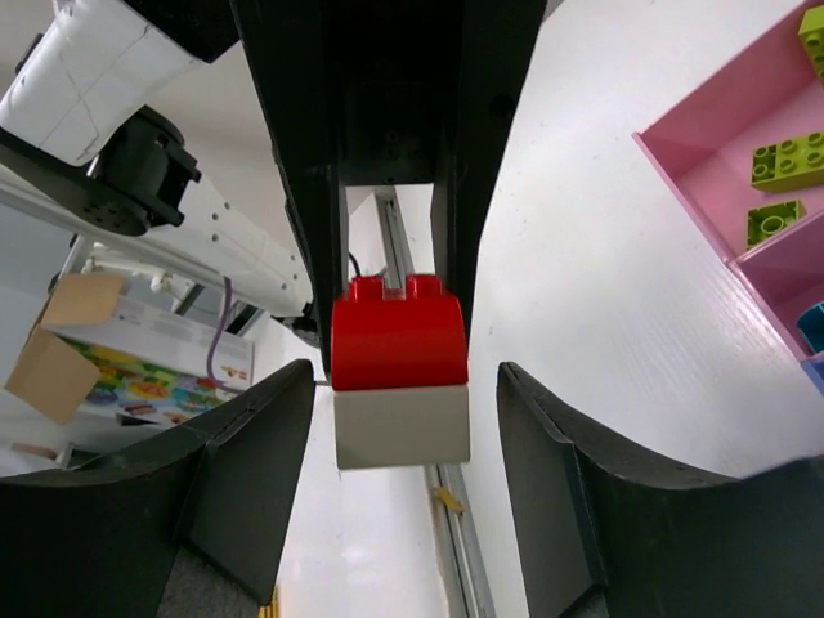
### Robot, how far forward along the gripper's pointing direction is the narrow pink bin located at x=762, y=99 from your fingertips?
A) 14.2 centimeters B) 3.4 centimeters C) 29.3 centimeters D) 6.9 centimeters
C)

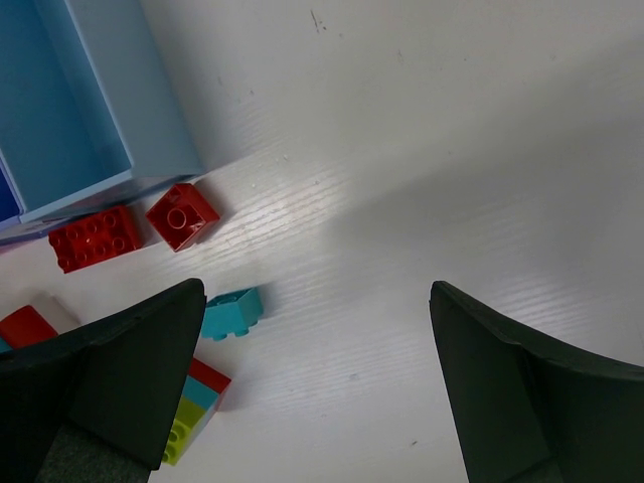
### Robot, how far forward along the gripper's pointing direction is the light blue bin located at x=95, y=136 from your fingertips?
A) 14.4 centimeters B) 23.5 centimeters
A)

